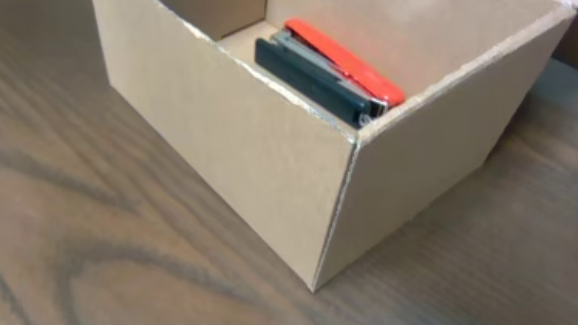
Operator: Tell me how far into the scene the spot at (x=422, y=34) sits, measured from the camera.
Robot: 29 cm
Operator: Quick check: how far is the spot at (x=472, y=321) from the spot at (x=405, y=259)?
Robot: 4 cm
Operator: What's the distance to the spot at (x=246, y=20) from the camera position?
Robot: 37 cm
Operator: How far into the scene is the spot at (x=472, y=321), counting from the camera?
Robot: 24 cm
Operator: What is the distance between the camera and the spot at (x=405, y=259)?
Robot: 26 cm
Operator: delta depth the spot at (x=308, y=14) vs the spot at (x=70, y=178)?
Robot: 8 cm
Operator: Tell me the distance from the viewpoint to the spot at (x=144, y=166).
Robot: 28 cm
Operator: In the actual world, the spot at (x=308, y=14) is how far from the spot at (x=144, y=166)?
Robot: 15 cm
